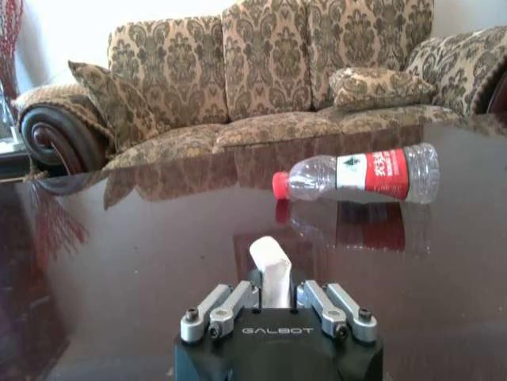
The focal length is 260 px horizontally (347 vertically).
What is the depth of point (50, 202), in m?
0.561
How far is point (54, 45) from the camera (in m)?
1.899
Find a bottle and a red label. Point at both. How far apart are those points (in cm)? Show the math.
Bottle: at (404, 174), depth ≈ 35.7 cm
Red label: at (386, 167), depth ≈ 36.5 cm
Gap in the image plane ≈ 2.3 cm
Depth gap = 36.5 − 35.7 = 0.8 cm
Distance = √(gap in the image plane² + depth gap²) = √(2.3² + 0.8²) = 2.4 cm
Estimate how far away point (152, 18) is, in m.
1.830
